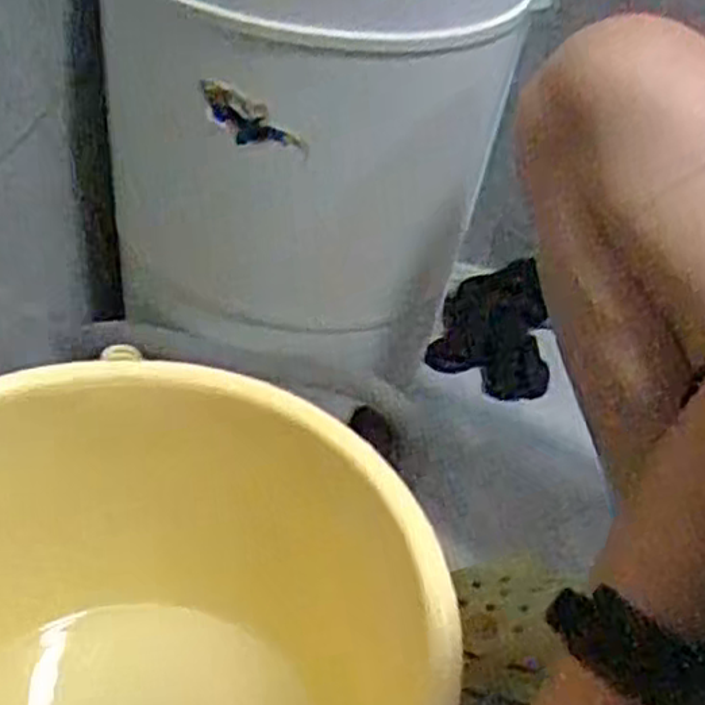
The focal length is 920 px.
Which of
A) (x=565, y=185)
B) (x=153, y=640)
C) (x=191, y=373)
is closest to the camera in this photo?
(x=191, y=373)

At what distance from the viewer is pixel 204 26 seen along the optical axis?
1.840 ft

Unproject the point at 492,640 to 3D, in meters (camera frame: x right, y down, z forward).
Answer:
(0.099, 0.206, 0.655)

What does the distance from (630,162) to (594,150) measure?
2.7 centimetres

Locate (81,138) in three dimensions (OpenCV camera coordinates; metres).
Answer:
(-0.177, -0.139, 0.592)

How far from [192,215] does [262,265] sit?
0.068m

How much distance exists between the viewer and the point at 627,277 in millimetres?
601

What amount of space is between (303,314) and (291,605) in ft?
0.742

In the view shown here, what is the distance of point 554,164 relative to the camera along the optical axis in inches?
22.05

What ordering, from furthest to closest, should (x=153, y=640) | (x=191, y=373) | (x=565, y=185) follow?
(x=153, y=640) → (x=565, y=185) → (x=191, y=373)

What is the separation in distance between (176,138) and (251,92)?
6.2cm

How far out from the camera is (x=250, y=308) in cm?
72.6

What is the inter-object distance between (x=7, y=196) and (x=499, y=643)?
46.3cm

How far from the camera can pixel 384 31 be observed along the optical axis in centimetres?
55.8

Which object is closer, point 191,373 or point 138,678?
point 191,373

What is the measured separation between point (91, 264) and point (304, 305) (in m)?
0.169

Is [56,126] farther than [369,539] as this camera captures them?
No

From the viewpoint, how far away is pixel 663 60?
0.552 m

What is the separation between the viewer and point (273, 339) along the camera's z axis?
74.7cm

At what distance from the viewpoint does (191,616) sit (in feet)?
2.096

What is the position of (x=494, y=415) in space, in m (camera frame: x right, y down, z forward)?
(0.142, 0.064, 0.932)

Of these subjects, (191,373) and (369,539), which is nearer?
(191,373)

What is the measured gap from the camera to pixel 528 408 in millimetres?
942
